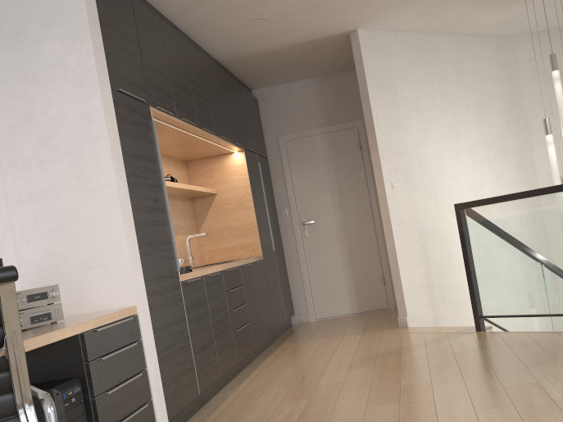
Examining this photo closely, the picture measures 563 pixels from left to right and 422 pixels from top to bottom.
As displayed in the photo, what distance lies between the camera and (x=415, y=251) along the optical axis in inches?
258

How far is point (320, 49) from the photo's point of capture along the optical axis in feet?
23.0

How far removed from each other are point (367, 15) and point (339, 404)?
350 centimetres

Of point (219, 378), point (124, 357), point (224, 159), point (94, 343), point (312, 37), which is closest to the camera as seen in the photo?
point (94, 343)

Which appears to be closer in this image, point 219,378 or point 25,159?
point 25,159

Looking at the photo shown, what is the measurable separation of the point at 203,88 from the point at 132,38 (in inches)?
60.2

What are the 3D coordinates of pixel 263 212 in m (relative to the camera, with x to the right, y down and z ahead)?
(-0.18, 0.02, 7.44)

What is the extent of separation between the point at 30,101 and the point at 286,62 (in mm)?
3854

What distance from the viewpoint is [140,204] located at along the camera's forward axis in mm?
4021

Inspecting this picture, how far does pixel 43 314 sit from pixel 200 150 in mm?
3409

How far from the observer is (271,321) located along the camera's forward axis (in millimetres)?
6869

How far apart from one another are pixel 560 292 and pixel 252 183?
3250 mm

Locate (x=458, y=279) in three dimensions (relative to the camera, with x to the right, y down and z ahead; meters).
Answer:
(1.69, 0.65, 6.85)

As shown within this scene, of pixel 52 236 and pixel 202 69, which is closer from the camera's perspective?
pixel 52 236

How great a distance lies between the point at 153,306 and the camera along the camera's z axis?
393 centimetres

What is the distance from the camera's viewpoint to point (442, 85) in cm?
707

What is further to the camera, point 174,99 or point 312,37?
point 312,37

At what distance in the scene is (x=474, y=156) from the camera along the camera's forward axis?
23.6 feet

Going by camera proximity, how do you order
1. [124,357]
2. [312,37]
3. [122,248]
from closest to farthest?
[124,357]
[122,248]
[312,37]

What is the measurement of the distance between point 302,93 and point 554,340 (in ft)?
14.6

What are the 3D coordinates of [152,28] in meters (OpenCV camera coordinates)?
(-0.84, -1.19, 4.83)

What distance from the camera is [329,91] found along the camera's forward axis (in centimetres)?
815

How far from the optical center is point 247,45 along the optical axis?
21.2 feet
